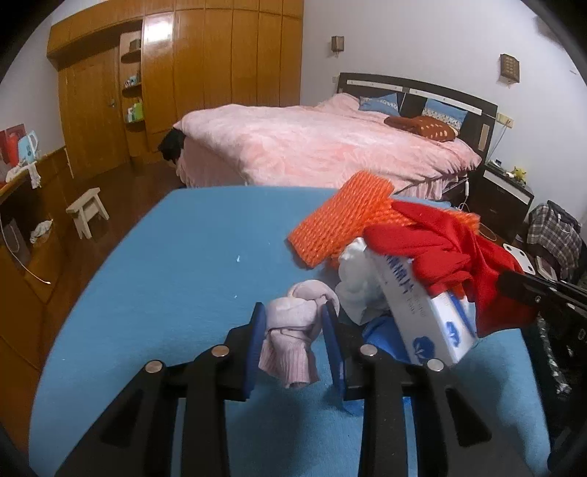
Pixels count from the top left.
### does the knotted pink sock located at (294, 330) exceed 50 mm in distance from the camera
yep

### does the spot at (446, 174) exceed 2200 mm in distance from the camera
nope

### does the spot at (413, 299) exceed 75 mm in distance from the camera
yep

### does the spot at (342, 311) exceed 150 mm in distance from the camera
yep

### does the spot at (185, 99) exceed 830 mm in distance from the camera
yep

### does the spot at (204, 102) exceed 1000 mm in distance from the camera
yep

